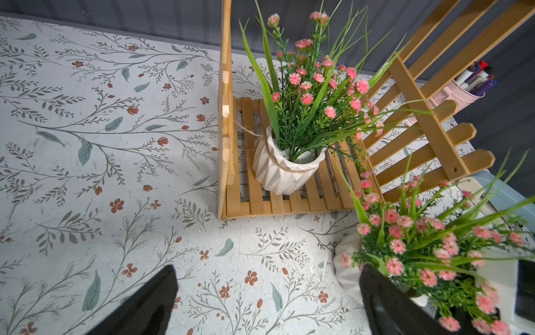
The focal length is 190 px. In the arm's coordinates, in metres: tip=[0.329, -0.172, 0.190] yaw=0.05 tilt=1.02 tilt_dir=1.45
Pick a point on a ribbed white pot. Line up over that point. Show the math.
Ribbed white pot: pixel (281, 182)
Spot straight below the gripper: (231, 279)
Gap right in the picture ≈ 0.050 m
Gap up in the picture ≈ 0.106 m
Picture right, in the arm's axes = (cos(yaw), sin(yaw)) = (cos(0.05), sin(0.05)) = (0.999, 0.050)
Picture up, in the arm's axes = (-sin(yaw), cos(yaw)) = (-0.050, 0.999)
Move = gap right · picture right + gap up · picture up = 0.050 · (0.999, 0.050) + 0.106 · (-0.050, 0.999) = (0.045, 0.108) m
New position = tip + move = (0.329, -0.172) + (0.045, 0.108) = (0.374, -0.064) m
Length of the move = √(0.045² + 0.108²) = 0.117 m
Lined up before moving (within 0.02 m)? 0.117 ≥ 0.02, so no
